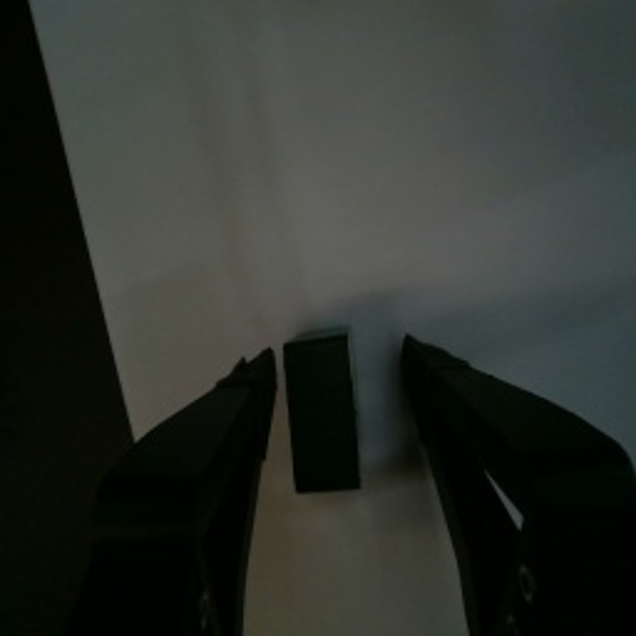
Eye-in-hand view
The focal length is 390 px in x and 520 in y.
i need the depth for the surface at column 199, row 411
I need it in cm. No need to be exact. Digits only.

10

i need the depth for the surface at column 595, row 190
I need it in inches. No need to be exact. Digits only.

6

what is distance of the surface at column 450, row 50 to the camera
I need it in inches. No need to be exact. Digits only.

6

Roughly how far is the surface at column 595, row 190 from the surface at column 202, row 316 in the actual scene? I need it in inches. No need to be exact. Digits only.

6

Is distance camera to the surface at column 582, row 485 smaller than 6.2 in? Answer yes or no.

Yes.

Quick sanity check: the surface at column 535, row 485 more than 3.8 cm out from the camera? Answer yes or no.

Yes.

